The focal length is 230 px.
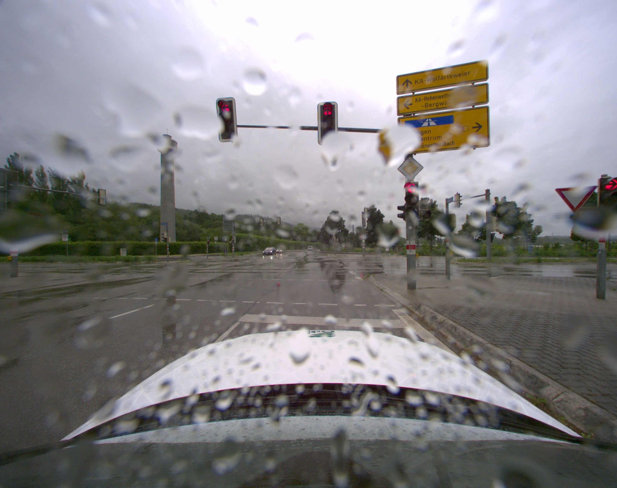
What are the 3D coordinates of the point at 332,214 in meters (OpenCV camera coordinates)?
(4.47, -6.43, 53.01)

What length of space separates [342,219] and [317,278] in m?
44.8

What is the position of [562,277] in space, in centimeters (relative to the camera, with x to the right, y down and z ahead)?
(985, 138, 910)

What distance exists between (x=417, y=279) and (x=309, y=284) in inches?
179

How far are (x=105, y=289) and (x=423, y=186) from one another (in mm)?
12031

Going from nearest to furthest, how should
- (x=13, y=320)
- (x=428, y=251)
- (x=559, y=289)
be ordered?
(x=559, y=289) < (x=13, y=320) < (x=428, y=251)

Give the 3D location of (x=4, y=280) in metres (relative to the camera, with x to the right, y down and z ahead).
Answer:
(-15.53, 1.89, 11.64)

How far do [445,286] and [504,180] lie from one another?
149 inches

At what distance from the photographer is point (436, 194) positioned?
295 inches

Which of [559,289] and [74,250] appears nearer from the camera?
[559,289]

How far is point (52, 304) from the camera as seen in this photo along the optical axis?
6.40 meters

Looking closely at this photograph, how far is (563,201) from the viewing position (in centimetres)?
676

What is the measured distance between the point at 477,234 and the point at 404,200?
52959mm

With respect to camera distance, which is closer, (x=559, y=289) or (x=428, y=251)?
(x=559, y=289)

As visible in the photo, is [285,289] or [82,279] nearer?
[285,289]

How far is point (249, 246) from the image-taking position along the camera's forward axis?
50.5 m

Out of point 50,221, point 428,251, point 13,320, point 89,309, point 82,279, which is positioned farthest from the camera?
point 50,221

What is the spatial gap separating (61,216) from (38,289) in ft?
342

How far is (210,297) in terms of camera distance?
6664 mm

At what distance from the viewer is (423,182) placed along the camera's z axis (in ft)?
24.8

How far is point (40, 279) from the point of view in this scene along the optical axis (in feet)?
39.4

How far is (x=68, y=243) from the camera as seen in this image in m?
39.9

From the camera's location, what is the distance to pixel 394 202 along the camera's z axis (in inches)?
312
